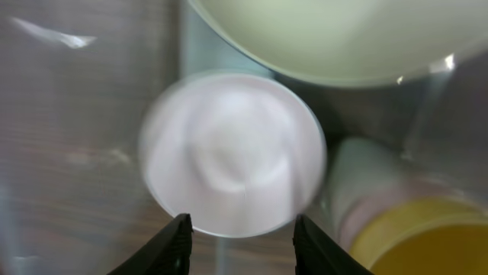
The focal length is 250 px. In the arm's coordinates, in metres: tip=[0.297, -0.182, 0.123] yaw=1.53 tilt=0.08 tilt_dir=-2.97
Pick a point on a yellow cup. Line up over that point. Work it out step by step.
Yellow cup: at (425, 237)
Where the gripper would land: (245, 121)
Gap right in the picture: about 0.082 m
Gap up in the picture: about -0.014 m
Picture right, in the arm's axes = (cos(yaw), sin(yaw)) = (cos(1.53), sin(1.53)) = (0.041, 0.999)
Picture up, in the arm's axes = (-sin(yaw), cos(yaw)) = (-0.999, 0.041)
Move = gap right * picture right + gap up * picture up = 0.082 * (0.041, 0.999) + (-0.014) * (-0.999, 0.041) = (0.017, 0.081) m
Target = tip + move = (0.297, -0.182) + (0.017, 0.081) = (0.314, -0.101) m
Length of the move = sqrt(0.017^2 + 0.081^2) = 0.083 m
Lined up before moving (within 0.02 m)? 0.083 >= 0.02, so no
